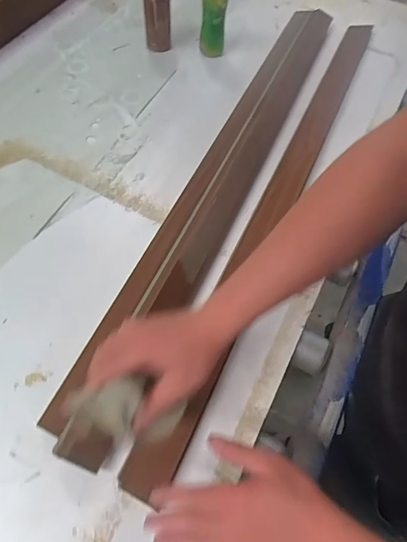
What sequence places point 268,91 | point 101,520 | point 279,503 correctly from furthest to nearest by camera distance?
point 268,91 → point 101,520 → point 279,503

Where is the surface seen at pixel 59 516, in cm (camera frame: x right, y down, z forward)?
(-17.2, 28.9, 46.7)

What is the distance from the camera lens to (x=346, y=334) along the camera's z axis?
609 millimetres

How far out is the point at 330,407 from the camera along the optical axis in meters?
0.558

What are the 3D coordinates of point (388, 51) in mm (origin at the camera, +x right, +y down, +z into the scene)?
(436, -522, 873)

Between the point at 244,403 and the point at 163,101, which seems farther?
the point at 163,101

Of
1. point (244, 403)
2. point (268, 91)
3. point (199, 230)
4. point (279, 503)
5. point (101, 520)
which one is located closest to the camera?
point (279, 503)

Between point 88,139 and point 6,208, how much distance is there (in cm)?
21.3

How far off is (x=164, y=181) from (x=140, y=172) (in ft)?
0.170

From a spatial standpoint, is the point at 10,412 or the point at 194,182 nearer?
the point at 10,412

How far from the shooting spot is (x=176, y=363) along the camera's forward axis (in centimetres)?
37.5

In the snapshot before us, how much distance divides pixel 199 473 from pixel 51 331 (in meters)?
0.284

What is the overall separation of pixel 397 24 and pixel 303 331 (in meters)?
0.840

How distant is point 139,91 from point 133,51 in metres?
0.137

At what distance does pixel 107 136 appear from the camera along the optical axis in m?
0.740

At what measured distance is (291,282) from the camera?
373mm

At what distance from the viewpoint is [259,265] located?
1.240ft

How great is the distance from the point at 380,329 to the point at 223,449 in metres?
0.337

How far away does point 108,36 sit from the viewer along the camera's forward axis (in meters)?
0.902

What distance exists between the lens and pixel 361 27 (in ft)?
2.916

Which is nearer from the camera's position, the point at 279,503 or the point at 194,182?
the point at 279,503

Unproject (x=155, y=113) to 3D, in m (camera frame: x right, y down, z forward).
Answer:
(-0.103, -0.334, 0.765)

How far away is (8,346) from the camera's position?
0.546 meters
